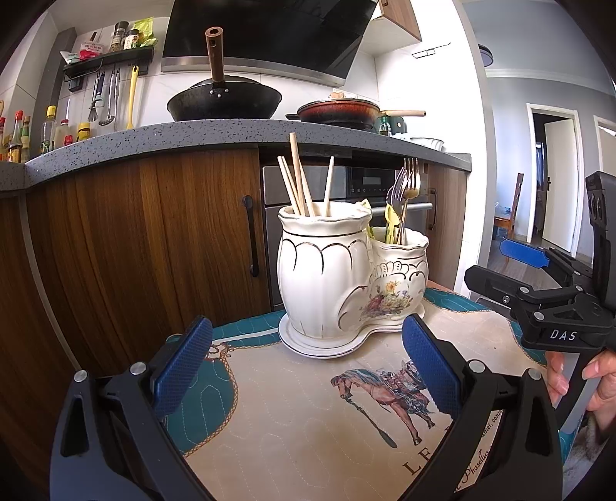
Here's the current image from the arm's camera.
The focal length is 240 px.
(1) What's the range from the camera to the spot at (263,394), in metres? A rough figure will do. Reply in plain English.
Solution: The estimated depth of the spot at (263,394) from the camera is 0.19 metres.
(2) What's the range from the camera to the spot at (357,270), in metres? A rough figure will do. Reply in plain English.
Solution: The estimated depth of the spot at (357,270) from the camera is 0.20 metres.
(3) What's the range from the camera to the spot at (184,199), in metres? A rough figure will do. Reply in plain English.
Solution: The estimated depth of the spot at (184,199) from the camera is 0.35 metres.
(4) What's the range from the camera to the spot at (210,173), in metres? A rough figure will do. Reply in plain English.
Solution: The estimated depth of the spot at (210,173) from the camera is 0.36 metres.
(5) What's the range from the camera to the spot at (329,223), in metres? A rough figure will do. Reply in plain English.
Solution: The estimated depth of the spot at (329,223) from the camera is 0.18 metres.
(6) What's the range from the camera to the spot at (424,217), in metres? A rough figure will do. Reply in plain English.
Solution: The estimated depth of the spot at (424,217) from the camera is 0.74 metres.
